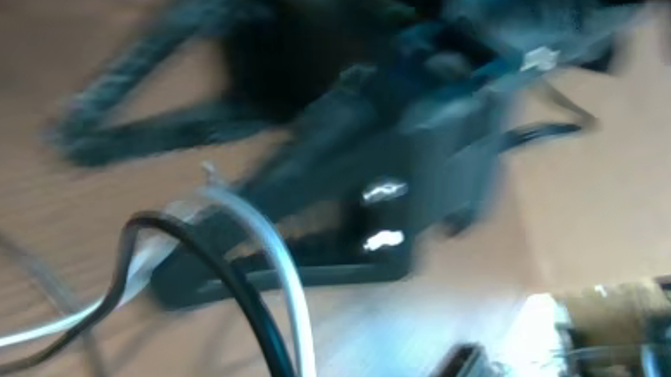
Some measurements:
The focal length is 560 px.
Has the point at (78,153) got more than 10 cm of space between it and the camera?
Yes
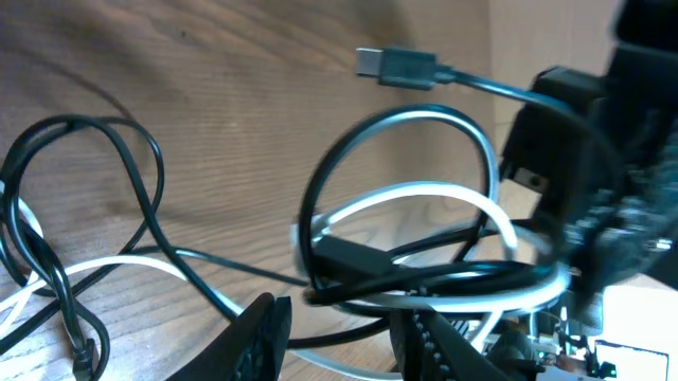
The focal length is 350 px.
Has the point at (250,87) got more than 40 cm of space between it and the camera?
No
